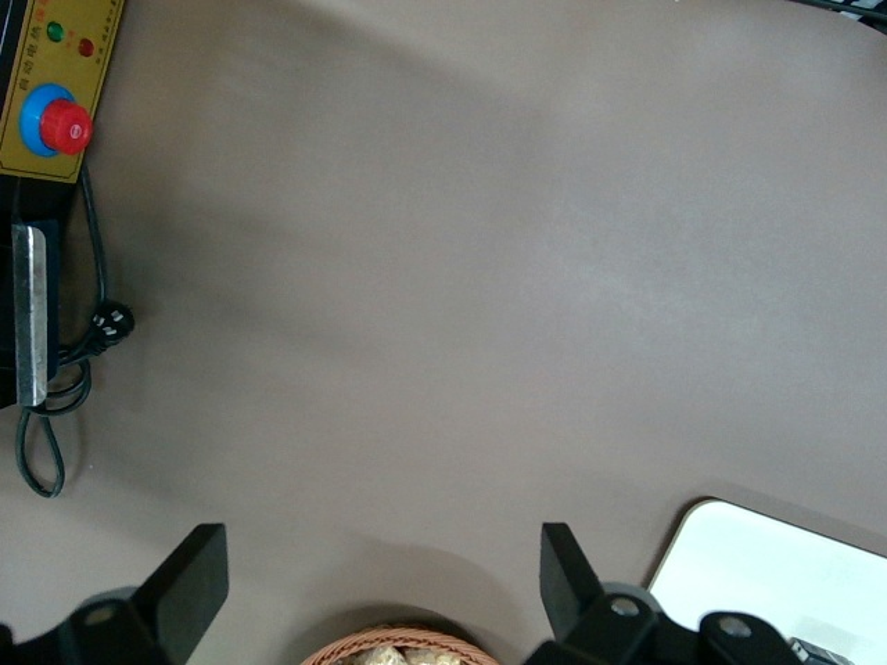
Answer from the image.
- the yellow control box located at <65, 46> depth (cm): 42.4
